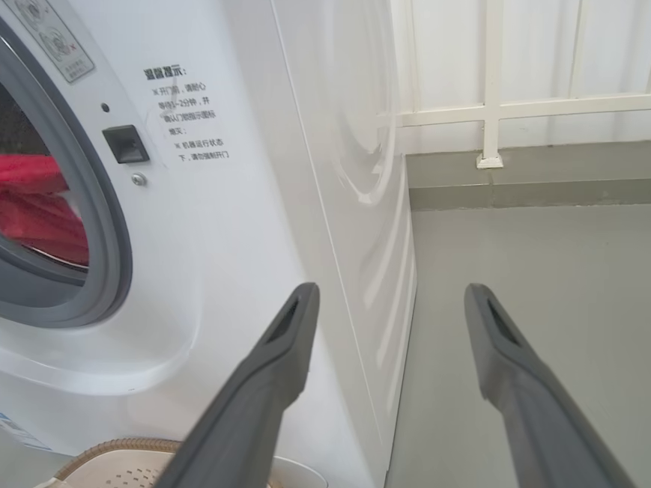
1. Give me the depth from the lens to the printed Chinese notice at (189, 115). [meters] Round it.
0.20 meters
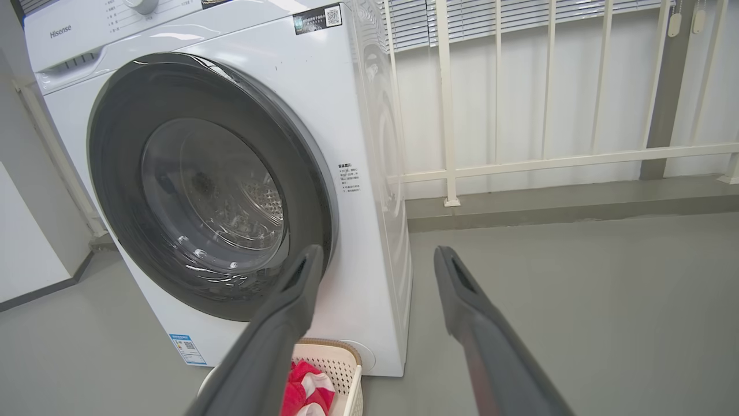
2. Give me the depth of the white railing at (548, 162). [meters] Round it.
1.30 meters
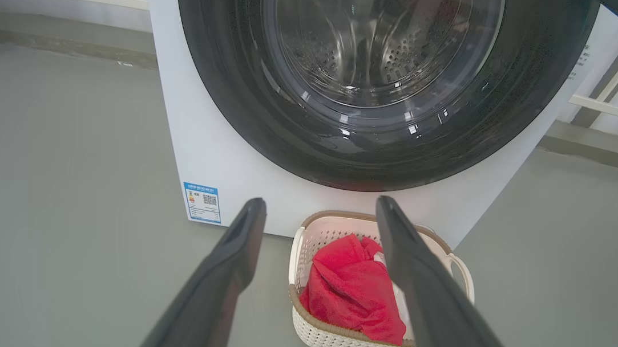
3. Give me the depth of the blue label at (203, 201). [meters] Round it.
0.62 meters
